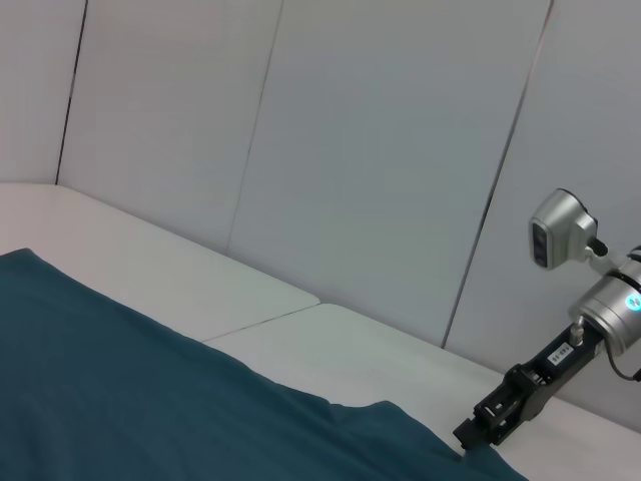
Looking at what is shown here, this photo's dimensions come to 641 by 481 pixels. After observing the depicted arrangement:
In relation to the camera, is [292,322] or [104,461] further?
[292,322]

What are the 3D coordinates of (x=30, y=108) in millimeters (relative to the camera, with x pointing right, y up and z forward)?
(-482, 231, 1048)

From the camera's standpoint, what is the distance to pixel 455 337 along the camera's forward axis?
2.732 feet

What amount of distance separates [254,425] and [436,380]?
0.934 ft

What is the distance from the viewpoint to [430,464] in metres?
0.500

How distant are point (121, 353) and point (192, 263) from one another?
1.135ft

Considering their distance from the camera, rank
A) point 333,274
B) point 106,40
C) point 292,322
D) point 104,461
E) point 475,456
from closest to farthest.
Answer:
point 104,461 < point 475,456 < point 292,322 < point 333,274 < point 106,40

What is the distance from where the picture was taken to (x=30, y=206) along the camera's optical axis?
951 millimetres

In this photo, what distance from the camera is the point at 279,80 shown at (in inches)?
36.57

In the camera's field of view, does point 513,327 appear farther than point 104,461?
Yes

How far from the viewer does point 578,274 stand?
75.6cm

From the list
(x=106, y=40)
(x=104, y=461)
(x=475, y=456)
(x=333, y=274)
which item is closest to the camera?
(x=104, y=461)

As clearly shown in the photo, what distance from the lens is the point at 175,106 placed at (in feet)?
3.350

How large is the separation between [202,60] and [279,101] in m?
0.161

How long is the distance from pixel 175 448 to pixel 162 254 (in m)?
0.493

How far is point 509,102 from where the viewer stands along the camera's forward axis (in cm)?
77.7

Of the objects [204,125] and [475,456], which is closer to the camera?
[475,456]

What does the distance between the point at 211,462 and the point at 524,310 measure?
494 millimetres

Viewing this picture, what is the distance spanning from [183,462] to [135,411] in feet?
0.226

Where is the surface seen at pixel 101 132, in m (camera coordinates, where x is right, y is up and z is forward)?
(-0.377, 0.198, 1.093)

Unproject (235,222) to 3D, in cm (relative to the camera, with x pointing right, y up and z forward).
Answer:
(-12.6, 3.4, 98.6)

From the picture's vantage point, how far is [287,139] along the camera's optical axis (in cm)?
93.0

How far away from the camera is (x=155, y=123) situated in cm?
104.2
